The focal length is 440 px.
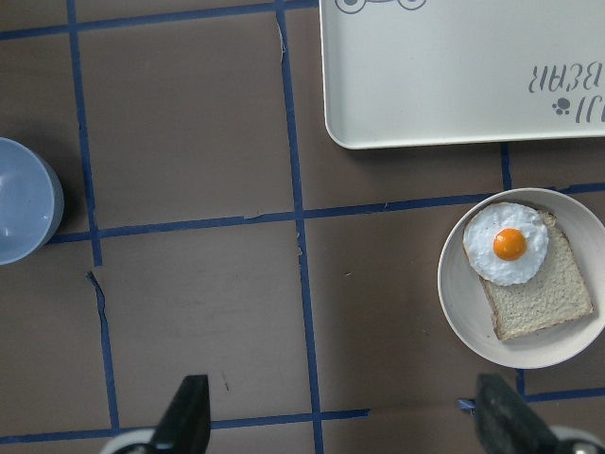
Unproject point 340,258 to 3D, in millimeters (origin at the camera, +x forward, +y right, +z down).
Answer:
(506, 41, 35)

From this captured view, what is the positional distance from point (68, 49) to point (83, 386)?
393mm

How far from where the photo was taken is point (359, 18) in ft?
1.620

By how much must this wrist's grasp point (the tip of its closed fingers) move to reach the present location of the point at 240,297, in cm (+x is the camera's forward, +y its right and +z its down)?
(35.0, -8.7, 2.2)

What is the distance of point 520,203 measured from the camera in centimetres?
48.9

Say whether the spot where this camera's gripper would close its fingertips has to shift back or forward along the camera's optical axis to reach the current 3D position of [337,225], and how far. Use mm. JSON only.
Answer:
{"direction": "forward", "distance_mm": 344}

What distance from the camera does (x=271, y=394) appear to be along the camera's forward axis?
0.514 meters

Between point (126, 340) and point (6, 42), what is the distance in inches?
14.69

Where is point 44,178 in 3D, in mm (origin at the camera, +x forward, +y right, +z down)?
(491, -292, -57)

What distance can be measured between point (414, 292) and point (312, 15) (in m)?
0.336

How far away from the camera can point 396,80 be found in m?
0.495

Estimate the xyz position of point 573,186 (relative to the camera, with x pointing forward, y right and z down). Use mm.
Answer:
(498, 305, -48)

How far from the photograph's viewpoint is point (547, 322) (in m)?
0.484

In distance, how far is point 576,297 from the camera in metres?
0.482

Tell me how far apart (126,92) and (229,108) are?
0.394ft

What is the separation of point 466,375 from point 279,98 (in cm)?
38.6

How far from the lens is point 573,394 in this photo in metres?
0.507

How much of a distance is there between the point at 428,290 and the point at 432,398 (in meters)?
0.126

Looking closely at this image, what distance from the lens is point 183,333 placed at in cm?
51.3

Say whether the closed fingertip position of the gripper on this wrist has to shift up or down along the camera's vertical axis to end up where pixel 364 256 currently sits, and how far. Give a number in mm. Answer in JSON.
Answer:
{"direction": "up", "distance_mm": 25}

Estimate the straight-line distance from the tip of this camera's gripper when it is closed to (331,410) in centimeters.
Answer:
38.6

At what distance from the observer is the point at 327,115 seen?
49.0 cm
